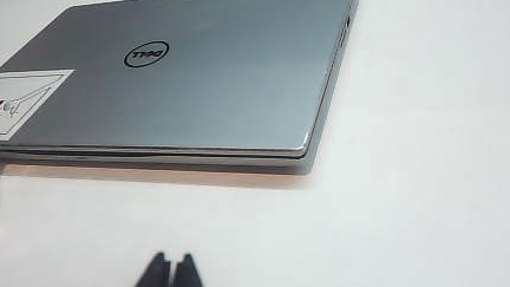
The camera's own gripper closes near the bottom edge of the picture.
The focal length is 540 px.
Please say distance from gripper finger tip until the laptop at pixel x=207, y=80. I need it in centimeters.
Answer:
approx. 29.3 centimeters
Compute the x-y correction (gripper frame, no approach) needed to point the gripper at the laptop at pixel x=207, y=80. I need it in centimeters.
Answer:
1.0 centimeters to the left, then 13.0 centimeters down
